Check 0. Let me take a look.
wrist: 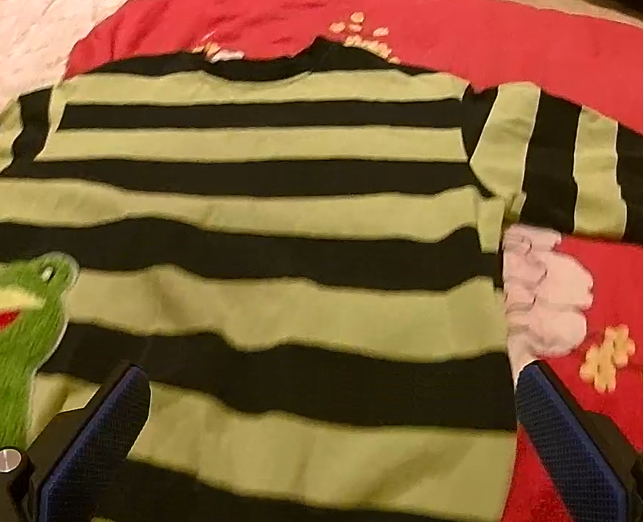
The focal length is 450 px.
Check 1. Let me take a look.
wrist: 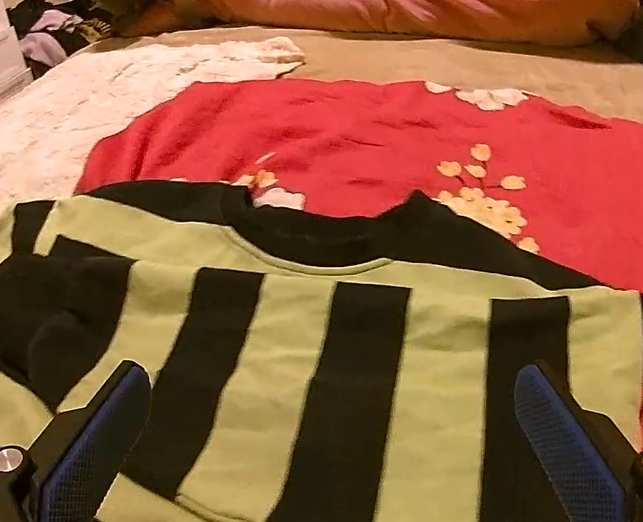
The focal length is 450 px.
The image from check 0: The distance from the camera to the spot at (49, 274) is 27.3cm.
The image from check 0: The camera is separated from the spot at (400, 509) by 18.8cm.
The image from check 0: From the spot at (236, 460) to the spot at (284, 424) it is 3.1cm.
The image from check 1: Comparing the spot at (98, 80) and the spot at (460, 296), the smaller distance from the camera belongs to the spot at (460, 296).
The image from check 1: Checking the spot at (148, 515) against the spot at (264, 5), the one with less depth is the spot at (148, 515).
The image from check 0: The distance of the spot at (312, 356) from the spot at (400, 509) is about 9.3cm.
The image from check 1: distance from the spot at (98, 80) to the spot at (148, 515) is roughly 74.1cm
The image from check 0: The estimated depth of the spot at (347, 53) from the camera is 41.3cm.
